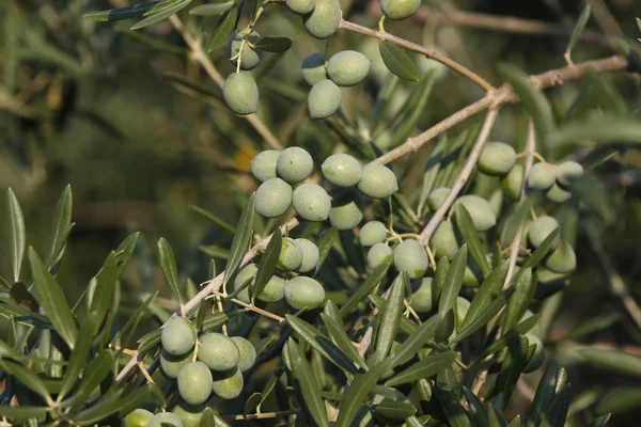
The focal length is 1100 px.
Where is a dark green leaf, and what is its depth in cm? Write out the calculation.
Pixel: (53, 300)
Opposite edges: (29, 248), (74, 346)
Size in the image = sqrt((74 - 29)^2 + (346 - 248)^2) = 108 px
Actual size ≈ 4.6 cm
Distance = focal length * actual size / size in the image = 1100 * 4.6 / 108 = 46.9 cm
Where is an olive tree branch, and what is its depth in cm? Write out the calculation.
Pixel: (418, 50)
Opposite edges: (341, 19), (494, 87)
Size in the image = sqrt((494 - 341)^2 + (87 - 19)^2) = 167 px
Actual size ≈ 8.7 cm
Distance = focal length * actual size / size in the image = 1100 * 8.7 / 167 = 57.3 cm
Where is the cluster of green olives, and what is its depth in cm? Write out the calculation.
Pixel: (313, 192)
Opposite edges: (253, 175), (395, 191)
Size in the image = sqrt((395 - 253)^2 + (191 - 175)^2) = 143 px
Actual size ≈ 6.7 cm
Distance = focal length * actual size / size in the image = 1100 * 6.7 / 143 = 51.5 cm
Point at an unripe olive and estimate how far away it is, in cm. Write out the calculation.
Pixel: (478, 211)
Opposite edges: (463, 195), (493, 225)
Size in the image = sqrt((493 - 463)^2 + (225 - 195)^2) = 42 px
Actual size ≈ 2.2 cm
Distance = focal length * actual size / size in the image = 1100 * 2.2 / 42 = 57.6 cm
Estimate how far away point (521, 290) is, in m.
0.529
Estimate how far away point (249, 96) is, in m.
0.512
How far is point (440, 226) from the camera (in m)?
0.566
